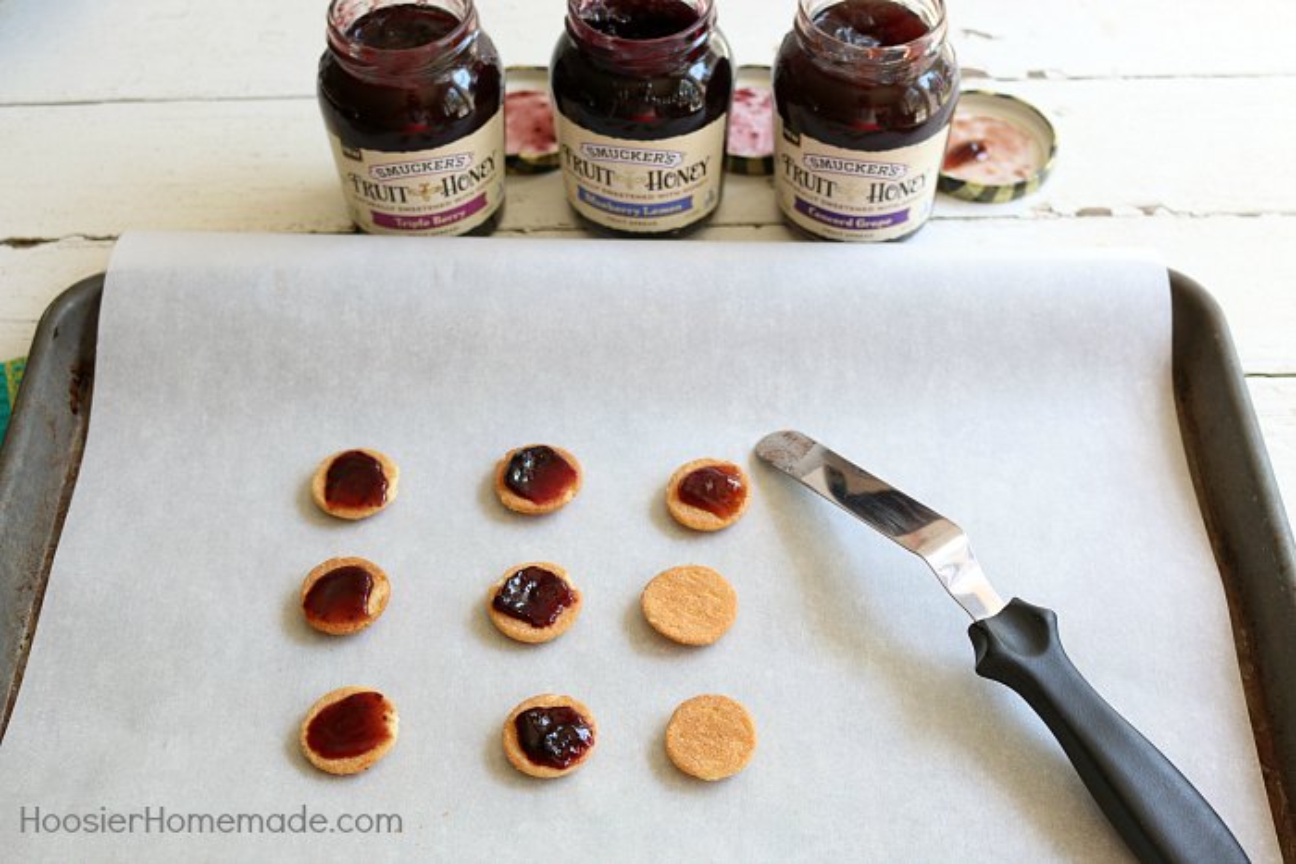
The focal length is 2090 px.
Please estimate how far the jar label seen at (424, 184) lies from the round cookie seen at (348, 729). (in centimetres) Number only.
25.1
From this vantage point, how far off is point (330, 631) (centimetres)? Number only.
83.3
Assess if the jar lid seen at (996, 148) is at a larger distance from the camera than the metal blade. (Y/N)
Y
What is the distance between the camera and the round cookie seen at (348, 729) (centimetres)? Number only.
80.2
